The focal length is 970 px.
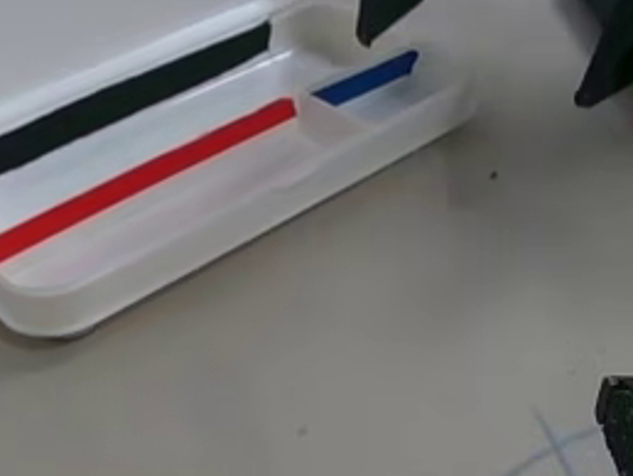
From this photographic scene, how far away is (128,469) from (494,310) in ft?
0.351

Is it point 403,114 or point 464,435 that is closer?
point 464,435

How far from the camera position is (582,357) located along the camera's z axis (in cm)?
25.1

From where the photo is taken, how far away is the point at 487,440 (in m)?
0.229

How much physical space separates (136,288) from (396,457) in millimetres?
86

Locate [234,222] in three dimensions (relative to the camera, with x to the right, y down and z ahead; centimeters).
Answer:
(-2.4, -0.4, 27.8)

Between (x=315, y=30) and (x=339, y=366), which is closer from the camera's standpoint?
(x=339, y=366)

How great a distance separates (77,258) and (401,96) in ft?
0.423

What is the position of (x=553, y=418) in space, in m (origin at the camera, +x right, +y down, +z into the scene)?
(0.056, 0.043, 0.234)

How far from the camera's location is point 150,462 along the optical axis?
22.2cm

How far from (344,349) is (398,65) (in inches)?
5.43

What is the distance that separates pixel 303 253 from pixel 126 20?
125mm

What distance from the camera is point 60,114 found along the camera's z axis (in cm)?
33.2

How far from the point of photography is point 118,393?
240mm

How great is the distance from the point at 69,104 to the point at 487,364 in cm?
17.4

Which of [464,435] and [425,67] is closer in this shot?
[464,435]

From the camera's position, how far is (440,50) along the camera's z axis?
35.9 cm

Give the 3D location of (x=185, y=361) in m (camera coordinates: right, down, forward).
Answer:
(-0.034, 0.032, 0.248)

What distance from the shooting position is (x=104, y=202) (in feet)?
0.996

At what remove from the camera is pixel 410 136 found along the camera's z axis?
0.318 m

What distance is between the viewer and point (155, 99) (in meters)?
0.349
